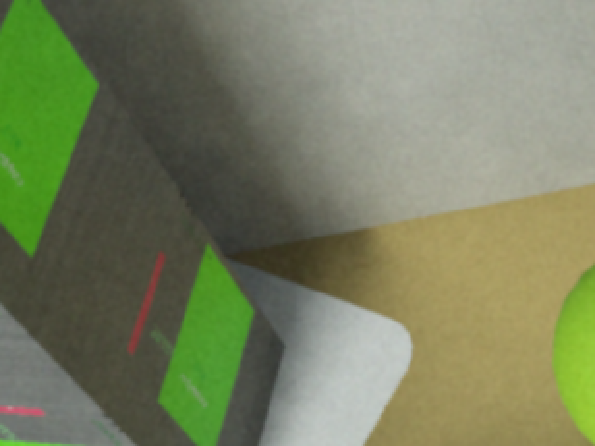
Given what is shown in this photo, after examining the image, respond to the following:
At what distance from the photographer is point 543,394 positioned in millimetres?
455

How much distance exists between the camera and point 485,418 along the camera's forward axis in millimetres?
458

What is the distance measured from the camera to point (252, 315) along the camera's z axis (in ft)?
1.546

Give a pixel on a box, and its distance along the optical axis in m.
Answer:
[2, 230], 0.343 m

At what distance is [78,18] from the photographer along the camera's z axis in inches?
16.82
